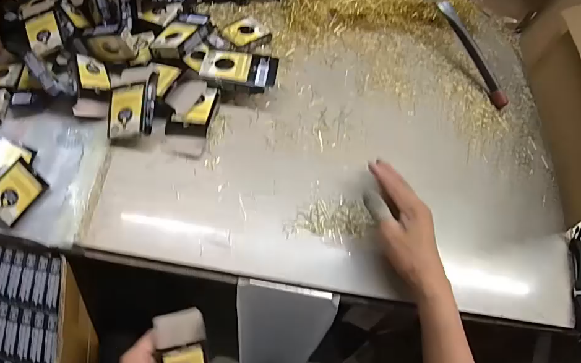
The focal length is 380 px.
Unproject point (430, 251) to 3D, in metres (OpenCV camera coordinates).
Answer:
(0.153, 0.069, 0.387)

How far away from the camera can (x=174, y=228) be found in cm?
41.5

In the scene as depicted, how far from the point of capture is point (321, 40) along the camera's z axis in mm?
596

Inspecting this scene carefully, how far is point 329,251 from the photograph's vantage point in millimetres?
434

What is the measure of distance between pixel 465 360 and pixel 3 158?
58.8cm

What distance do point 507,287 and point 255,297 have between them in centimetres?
35.8

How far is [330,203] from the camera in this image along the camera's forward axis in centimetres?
46.4

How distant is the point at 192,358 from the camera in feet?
1.237

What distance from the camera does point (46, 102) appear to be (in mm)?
449

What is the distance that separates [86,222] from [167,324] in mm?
155

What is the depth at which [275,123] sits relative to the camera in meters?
0.502

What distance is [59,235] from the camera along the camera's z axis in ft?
1.251

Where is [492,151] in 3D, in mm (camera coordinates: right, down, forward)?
(335, -64, 565)

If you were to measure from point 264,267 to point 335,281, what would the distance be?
0.274ft

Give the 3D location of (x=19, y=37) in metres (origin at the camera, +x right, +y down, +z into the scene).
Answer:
(-0.407, -0.257, 0.465)

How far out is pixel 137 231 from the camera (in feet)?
1.328

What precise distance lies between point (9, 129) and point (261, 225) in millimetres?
383
